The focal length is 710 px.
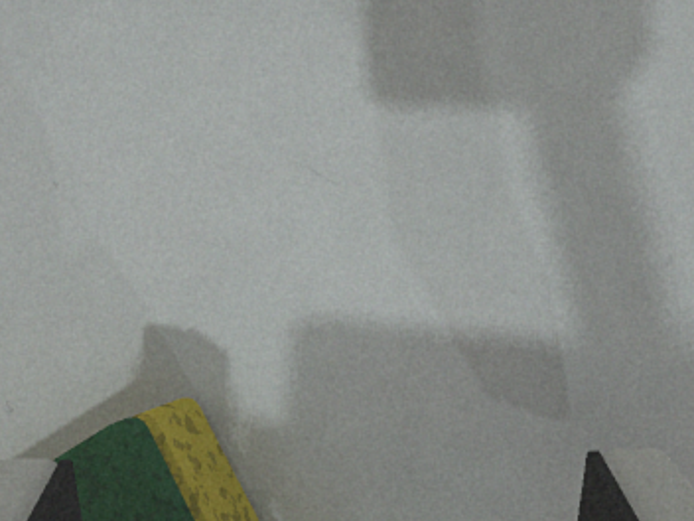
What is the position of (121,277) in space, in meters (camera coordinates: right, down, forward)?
(-0.044, 0.003, 0.139)

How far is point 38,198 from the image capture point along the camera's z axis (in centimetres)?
14.4

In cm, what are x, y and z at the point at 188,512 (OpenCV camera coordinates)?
(-2.5, 3.9, 11.1)

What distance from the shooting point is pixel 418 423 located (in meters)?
0.123

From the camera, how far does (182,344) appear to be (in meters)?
0.135

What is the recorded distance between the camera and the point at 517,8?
0.120 m

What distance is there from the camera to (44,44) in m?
0.144

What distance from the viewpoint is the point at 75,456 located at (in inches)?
4.40

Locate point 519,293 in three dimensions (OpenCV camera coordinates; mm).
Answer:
(29, 5, 119)

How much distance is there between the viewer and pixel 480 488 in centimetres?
12.1

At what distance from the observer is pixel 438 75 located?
12.3 centimetres

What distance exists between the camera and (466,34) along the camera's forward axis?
122 millimetres
